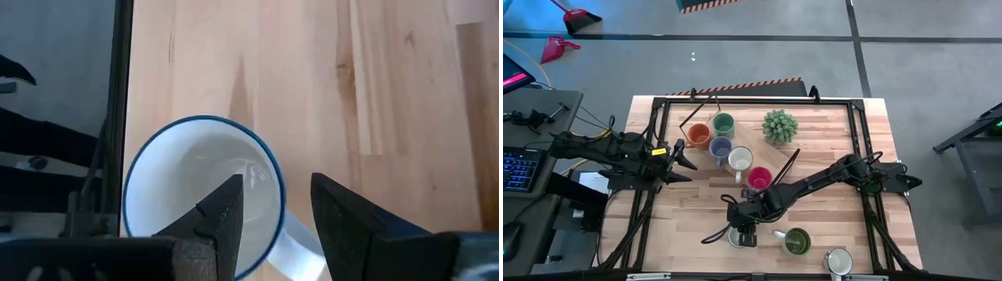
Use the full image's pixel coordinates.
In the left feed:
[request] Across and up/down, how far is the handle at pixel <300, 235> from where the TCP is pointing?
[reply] Move 1.3 centimeters right and 3.4 centimeters down.
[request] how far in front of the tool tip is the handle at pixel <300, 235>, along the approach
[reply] The handle at pixel <300, 235> is 0.7 centimeters ahead.
